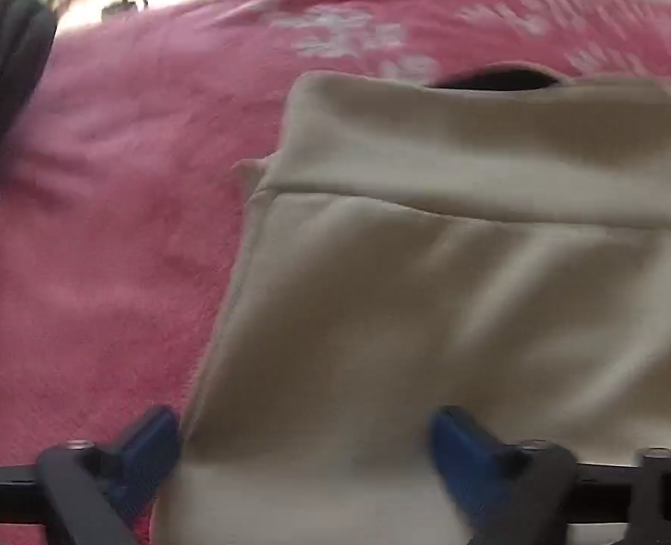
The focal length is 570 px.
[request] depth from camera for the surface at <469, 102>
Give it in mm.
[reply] 245
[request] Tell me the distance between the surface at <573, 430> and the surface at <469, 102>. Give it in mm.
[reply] 158
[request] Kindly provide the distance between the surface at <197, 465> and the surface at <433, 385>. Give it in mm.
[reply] 65
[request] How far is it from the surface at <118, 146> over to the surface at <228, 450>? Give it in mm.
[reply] 203
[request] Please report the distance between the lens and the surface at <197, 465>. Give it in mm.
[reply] 132
